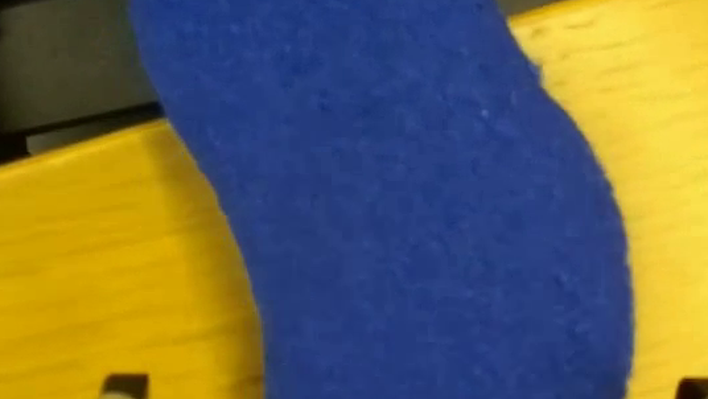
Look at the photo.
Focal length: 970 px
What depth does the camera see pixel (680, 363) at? Roughly 0.199 metres from the viewpoint.
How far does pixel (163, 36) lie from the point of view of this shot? Somewhere near 0.177 metres.
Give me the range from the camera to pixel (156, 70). 0.176 metres from the camera.
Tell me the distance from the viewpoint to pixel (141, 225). 0.186 metres, roughly.
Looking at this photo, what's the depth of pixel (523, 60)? 0.176 metres.
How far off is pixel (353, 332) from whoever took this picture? Estimated at 0.168 metres.
